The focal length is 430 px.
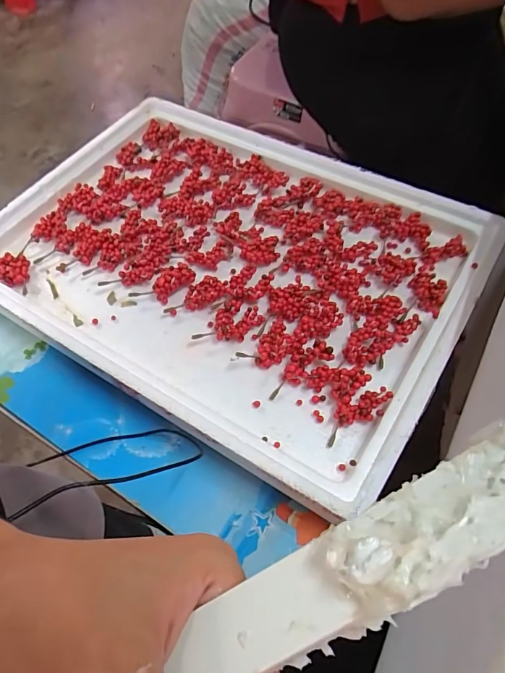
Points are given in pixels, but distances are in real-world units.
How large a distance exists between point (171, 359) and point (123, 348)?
0.197 ft

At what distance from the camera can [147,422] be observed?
0.477m

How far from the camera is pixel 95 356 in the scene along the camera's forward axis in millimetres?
464

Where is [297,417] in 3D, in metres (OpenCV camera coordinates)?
(0.047, 0.088, 0.458)

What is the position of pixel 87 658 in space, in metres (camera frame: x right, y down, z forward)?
(-0.044, 0.085, 0.105)

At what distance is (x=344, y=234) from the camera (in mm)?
618

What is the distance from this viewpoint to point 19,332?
548 millimetres

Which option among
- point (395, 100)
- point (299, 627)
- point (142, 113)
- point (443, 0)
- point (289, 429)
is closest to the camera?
point (299, 627)

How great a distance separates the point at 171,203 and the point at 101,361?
11.27 inches

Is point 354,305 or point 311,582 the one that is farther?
point 354,305

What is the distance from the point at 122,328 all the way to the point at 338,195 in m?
0.370

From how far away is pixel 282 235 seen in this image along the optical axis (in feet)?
2.008

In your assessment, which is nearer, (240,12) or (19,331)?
(19,331)

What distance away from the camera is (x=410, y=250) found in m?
0.600

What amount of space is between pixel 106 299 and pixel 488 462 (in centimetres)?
50.3

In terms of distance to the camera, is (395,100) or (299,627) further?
(395,100)

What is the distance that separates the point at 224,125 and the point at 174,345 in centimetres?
42.1

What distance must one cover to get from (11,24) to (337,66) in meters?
2.137

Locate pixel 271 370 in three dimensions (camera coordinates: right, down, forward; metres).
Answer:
(0.021, 0.040, 0.489)

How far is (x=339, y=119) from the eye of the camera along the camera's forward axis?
36.16 inches

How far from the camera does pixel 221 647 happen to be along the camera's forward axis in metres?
0.119

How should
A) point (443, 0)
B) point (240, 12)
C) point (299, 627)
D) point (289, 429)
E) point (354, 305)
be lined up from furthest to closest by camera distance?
1. point (240, 12)
2. point (443, 0)
3. point (354, 305)
4. point (289, 429)
5. point (299, 627)

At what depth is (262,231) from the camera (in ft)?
2.044
